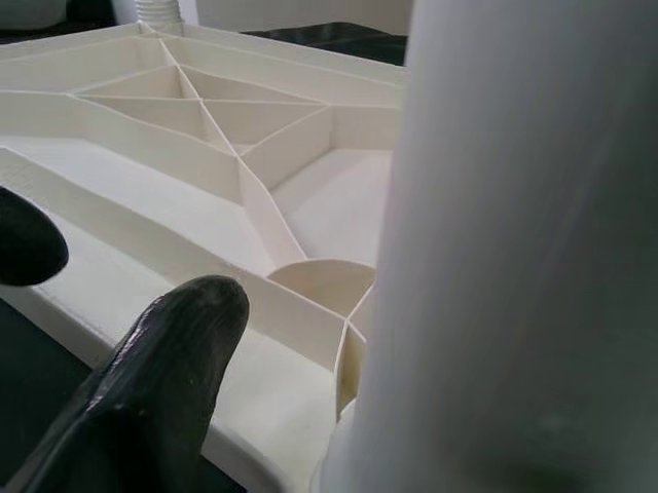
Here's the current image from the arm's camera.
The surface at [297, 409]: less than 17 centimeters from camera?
yes
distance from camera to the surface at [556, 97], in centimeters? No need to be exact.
about 5 centimeters
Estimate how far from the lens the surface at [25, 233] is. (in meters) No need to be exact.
about 0.10 meters
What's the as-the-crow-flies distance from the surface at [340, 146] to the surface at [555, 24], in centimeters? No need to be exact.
about 24 centimeters
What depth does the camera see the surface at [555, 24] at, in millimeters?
about 55 millimeters
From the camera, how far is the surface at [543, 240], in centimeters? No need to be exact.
about 5 centimeters
